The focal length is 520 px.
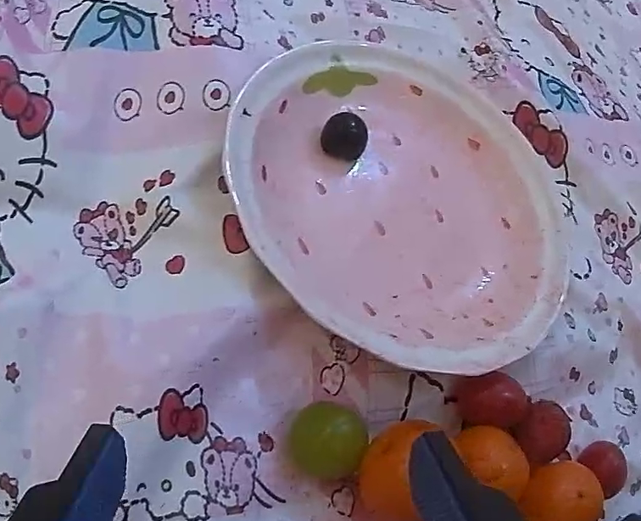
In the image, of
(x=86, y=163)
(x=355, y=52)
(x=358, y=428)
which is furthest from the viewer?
(x=355, y=52)

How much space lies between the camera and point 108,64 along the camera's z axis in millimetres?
242

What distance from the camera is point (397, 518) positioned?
0.178 meters

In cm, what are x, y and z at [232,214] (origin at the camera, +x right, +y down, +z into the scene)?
(-3.9, -2.1, 23.1)

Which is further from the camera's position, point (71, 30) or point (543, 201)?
point (543, 201)

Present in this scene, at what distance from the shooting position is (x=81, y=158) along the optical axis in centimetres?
22.6

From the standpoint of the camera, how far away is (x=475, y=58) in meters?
0.345

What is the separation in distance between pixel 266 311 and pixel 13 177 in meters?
0.132

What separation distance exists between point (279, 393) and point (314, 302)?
0.133 feet

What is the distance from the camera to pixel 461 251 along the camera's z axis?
0.283m

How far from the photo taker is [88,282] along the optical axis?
19.7 cm

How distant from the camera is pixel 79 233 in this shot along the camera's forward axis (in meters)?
0.217

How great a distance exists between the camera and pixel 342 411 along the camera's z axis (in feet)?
0.660

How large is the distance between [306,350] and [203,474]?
0.069m

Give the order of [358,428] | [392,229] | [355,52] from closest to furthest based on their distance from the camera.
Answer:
[358,428] → [392,229] → [355,52]

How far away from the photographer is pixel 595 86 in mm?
384

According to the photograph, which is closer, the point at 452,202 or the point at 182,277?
the point at 182,277

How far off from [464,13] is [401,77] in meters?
0.118

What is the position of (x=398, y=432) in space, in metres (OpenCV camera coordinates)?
(0.032, 0.066, 0.195)

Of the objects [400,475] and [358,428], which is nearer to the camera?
[400,475]

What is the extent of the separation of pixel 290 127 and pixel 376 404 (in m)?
0.147

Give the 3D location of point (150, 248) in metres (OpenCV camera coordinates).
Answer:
(-0.074, -0.006, 0.220)

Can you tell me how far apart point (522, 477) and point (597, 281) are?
141 mm
